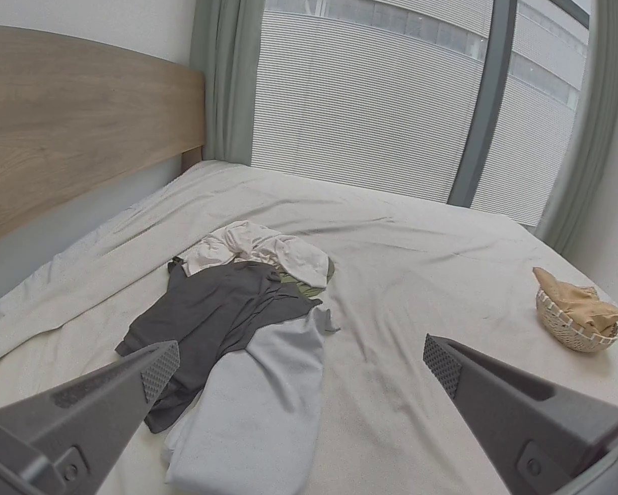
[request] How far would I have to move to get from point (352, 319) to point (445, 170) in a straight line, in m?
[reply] That's roughly 1.407 m.
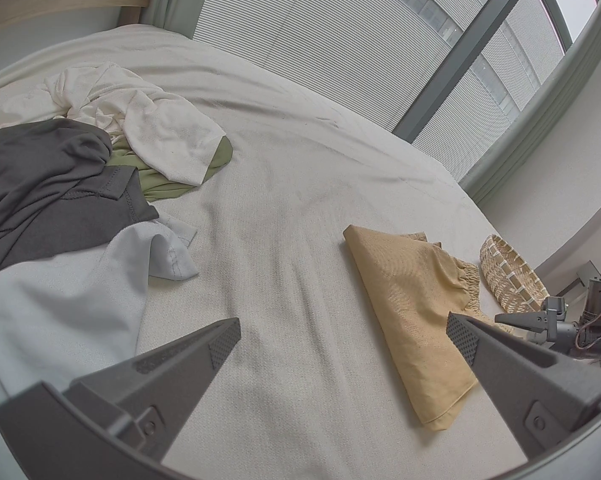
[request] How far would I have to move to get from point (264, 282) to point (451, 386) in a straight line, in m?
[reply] That's roughly 0.214 m.
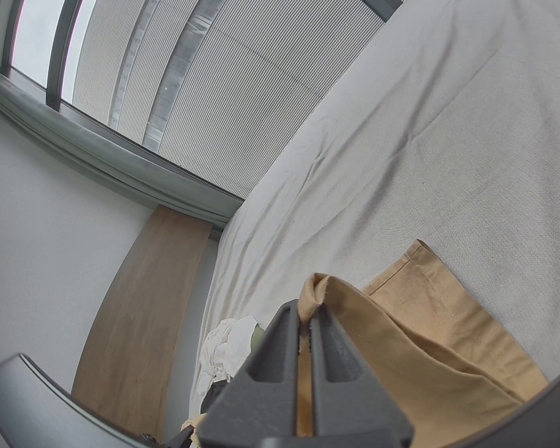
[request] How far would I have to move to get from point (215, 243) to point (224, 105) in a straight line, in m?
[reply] That's roughly 0.861 m.
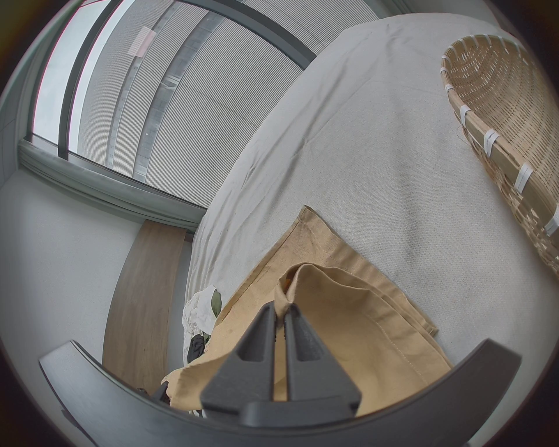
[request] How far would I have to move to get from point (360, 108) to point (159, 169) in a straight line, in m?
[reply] That's roughly 1.323 m.
